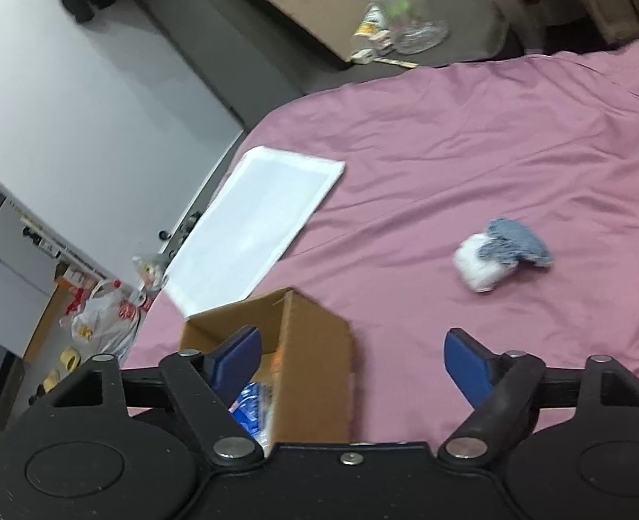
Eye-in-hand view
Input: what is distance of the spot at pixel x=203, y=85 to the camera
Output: 164.8 cm.
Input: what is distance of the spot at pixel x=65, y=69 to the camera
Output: 116.2 cm.
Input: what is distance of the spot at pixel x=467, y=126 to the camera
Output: 44.6 cm.
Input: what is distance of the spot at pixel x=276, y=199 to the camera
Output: 58.8 cm.
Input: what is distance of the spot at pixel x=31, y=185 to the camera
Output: 115.3 cm.
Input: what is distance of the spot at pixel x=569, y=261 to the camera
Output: 29.1 cm.
